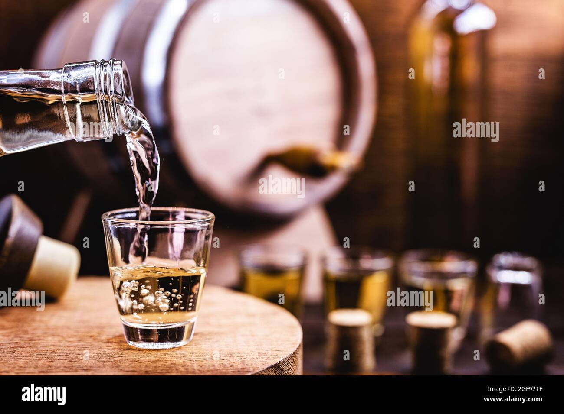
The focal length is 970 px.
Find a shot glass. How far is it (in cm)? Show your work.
Position in the image: (158, 271)
Edge pixels: (157, 348), (158, 207)
Apparent span = sqrt((158 - 157)^2 + (348 - 207)^2) = 141 px
Real span: about 5.8 cm
Distance = focal length * real span / apparent span = 970 * 5.8 / 141 = 39.9 cm
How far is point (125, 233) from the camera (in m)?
0.398
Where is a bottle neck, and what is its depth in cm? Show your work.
Position in the image: (99, 95)
Edge pixels: (93, 61), (99, 138)
Apparent span = sqrt((99 - 93)^2 + (138 - 61)^2) = 77 px
Real span: about 3.3 cm
Distance = focal length * real span / apparent span = 970 * 3.3 / 77 = 41.6 cm
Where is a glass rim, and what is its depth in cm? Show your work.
Position in the image: (158, 224)
Edge pixels: (101, 218), (214, 217)
Apparent span = sqrt((214 - 101)^2 + (218 - 217)^2) = 113 px
Real span: about 4.7 cm
Distance = focal length * real span / apparent span = 970 * 4.7 / 113 = 40.3 cm
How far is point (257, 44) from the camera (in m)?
0.603
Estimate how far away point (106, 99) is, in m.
0.411
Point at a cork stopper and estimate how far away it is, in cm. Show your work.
Position in the image: (520, 346)
Edge pixels: (485, 357), (552, 337)
Apparent span = sqrt((552 - 485)^2 + (357 - 337)^2) = 70 px
Real span: about 3.8 cm
Distance = focal length * real span / apparent span = 970 * 3.8 / 70 = 52.7 cm
